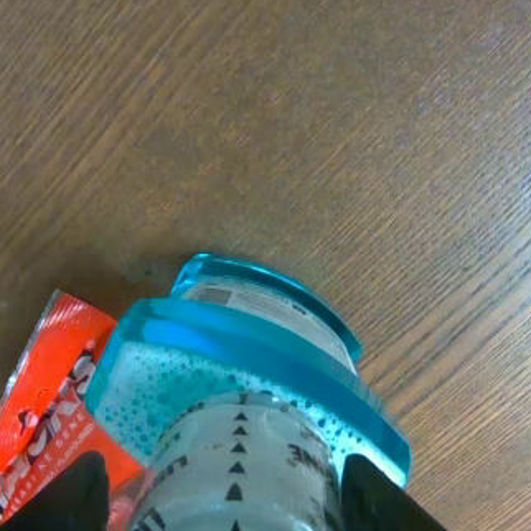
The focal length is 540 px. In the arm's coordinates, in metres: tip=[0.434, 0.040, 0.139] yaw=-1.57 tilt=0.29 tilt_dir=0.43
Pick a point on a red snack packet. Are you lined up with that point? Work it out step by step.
Red snack packet: at (46, 429)
Where the gripper would land: (218, 482)
Gap right in the image ≈ -0.089 m
Gap up in the image ≈ -0.049 m (measured in the arm's xy plane; from this camera angle, the point appears above the landing spot)
Image right, in the arm's axes = (cos(yaw), sin(yaw)) = (cos(-1.57), sin(-1.57)) = (0.001, -1.000)
Image up, in the arm's axes = (-sin(yaw), cos(yaw)) = (1.000, 0.001)
Move = gap right · image right + gap up · image up = -0.089 · (0.001, -1.000) + (-0.049) · (1.000, 0.001) = (-0.049, 0.089) m
Goal = tip + move = (0.434, 0.040) + (-0.049, 0.089) = (0.385, 0.129) m
Distance to move = √((-0.049)² + 0.089²) = 0.102 m
Lined up (within 0.02 m)? 0.102 ≥ 0.02, so no
